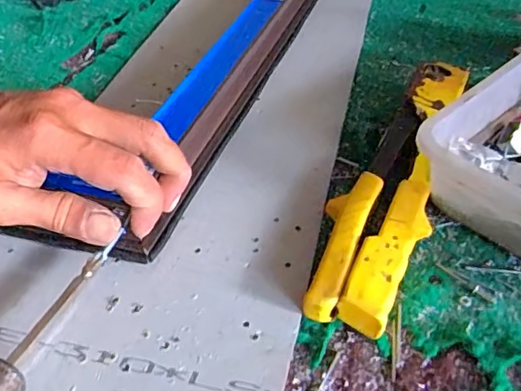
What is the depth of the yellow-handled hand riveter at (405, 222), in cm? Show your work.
Opposite edges: (432, 62), (349, 326)
Real size ≈ 17.7 cm
Size in the image = √((432 − 349)² + (326 − 62)²) = 277 px
Focal length ≈ 520 px
Depth = focal length × real size / size in the image = 520 × 17.7 / 277 = 33.2 cm
